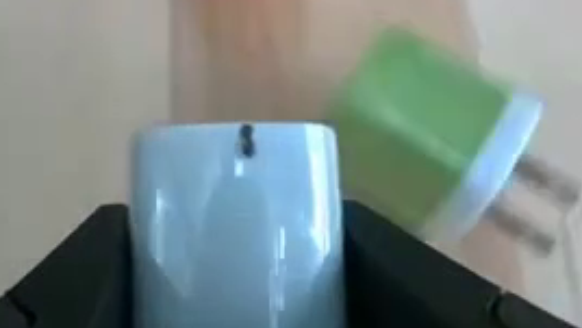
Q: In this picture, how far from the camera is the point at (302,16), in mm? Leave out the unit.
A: 178
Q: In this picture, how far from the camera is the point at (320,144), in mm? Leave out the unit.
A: 96
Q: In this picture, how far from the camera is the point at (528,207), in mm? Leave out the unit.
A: 168
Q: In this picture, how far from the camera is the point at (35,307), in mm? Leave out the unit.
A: 71
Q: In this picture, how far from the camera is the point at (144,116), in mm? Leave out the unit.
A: 159
